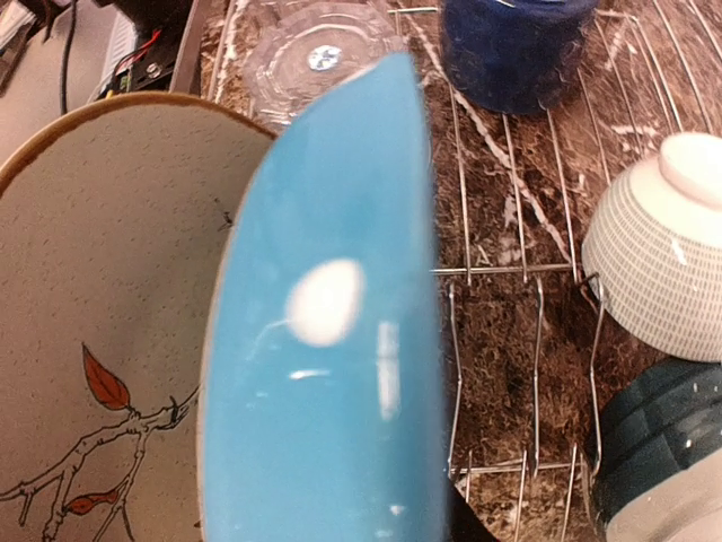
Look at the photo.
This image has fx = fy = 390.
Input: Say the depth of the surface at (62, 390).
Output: About 0.075 metres from the camera.
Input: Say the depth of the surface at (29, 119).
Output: About 0.350 metres from the camera.
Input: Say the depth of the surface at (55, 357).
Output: About 0.074 metres from the camera.
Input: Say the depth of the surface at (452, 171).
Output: About 0.234 metres from the camera.
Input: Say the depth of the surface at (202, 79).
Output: About 0.287 metres from the camera.
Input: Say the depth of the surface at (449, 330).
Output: About 0.220 metres from the camera.
